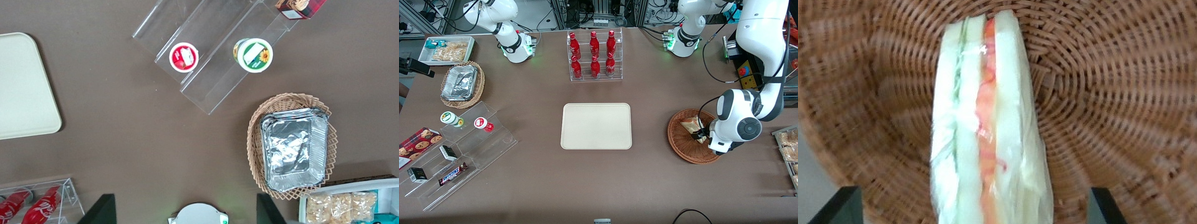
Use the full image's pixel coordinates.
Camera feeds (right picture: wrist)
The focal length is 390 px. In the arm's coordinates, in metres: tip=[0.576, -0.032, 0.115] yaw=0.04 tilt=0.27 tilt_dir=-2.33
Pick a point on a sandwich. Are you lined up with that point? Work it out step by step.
Sandwich: pixel (991, 155)
Spot straight below the gripper: (991, 159)
Error right in the picture ≈ 0.000 m
Error up in the picture ≈ 0.001 m
Picture right, in the arm's axes = (cos(yaw), sin(yaw)) = (cos(0.04), sin(0.04)) = (0.999, 0.040)
Picture up, in the arm's axes = (-sin(yaw), cos(yaw)) = (-0.040, 0.999)
Move = error right × picture right + error up × picture up = 0.000 × (0.999, 0.040) + 0.001 × (-0.040, 0.999) = (0.000, 0.001) m
Target = tip + move = (0.576, -0.032) + (0.000, 0.001) = (0.576, -0.031) m
Distance to move = √(0.000² + 0.001²) = 0.001 m
Lined up (within 0.02 m)? 0.001 < 0.02, so yes
